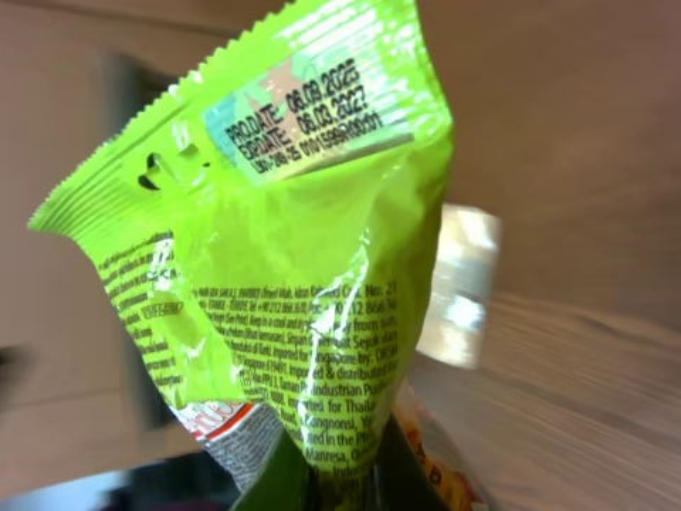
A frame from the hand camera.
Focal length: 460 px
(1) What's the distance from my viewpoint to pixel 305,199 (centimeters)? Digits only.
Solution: 7.9
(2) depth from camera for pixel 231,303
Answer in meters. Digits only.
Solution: 0.081
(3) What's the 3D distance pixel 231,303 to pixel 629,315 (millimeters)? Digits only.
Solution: 294
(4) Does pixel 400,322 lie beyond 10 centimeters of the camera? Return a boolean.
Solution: False
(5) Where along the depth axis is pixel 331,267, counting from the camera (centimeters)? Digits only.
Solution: 6.9
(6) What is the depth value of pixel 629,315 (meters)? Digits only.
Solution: 0.291
